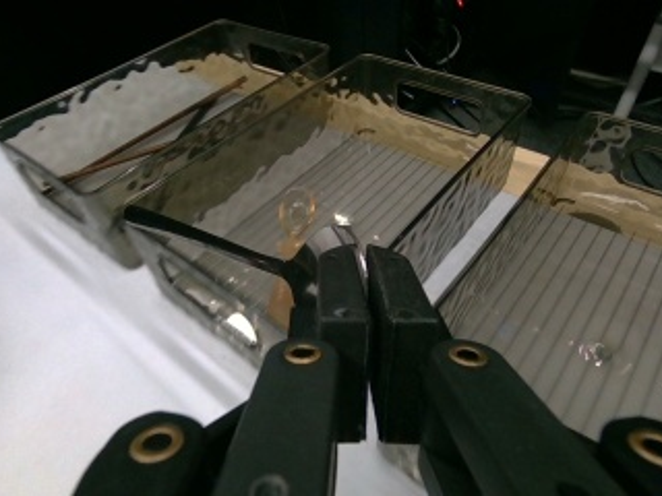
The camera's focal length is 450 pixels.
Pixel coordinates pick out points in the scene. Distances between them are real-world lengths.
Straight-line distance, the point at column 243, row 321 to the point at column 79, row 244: 7.9 in.
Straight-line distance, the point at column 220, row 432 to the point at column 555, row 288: 11.5 in.
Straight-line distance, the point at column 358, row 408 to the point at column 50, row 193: 15.0 in.
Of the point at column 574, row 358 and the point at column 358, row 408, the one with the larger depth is the point at column 574, row 358.
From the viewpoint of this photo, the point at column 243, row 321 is 9.6 in away.
